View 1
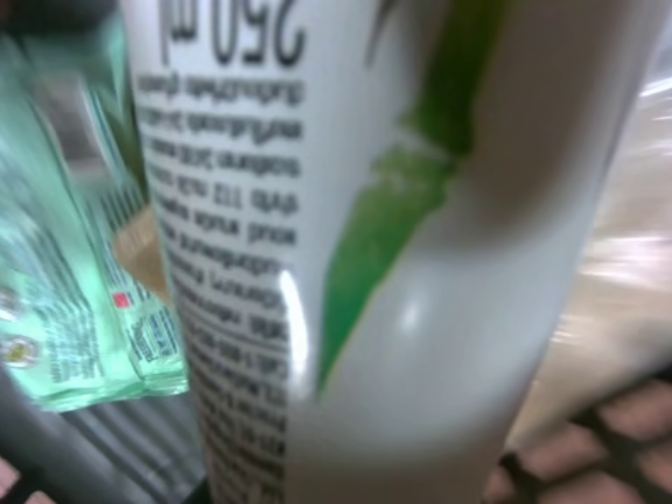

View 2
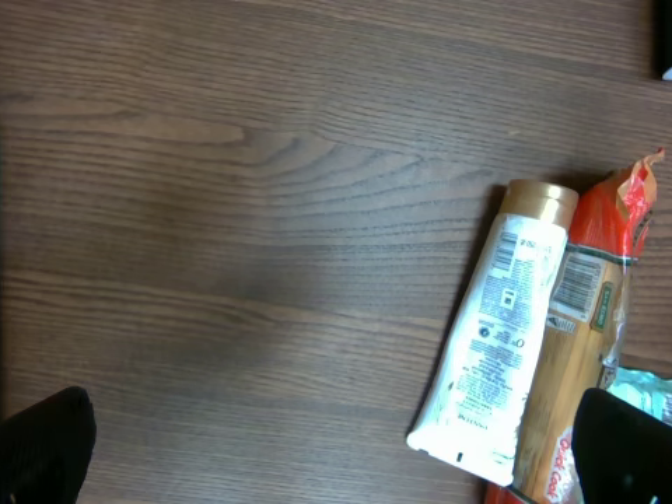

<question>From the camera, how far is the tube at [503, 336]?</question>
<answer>The camera sees the tube at [503, 336] at a depth of 31.8 centimeters.</answer>
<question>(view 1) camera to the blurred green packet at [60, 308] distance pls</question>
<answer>The blurred green packet at [60, 308] lies at roughly 16.0 centimeters from the camera.</answer>
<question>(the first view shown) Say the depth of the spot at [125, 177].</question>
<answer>Looking through the camera, the spot at [125, 177] is about 14.6 centimeters away.</answer>
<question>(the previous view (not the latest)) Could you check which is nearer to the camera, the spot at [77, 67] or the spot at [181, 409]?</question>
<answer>Of the spot at [77, 67] and the spot at [181, 409], nearest the camera position is the spot at [77, 67].</answer>
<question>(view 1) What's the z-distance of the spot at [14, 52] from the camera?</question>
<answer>The z-distance from the camera to the spot at [14, 52] is 13.4 centimeters.</answer>
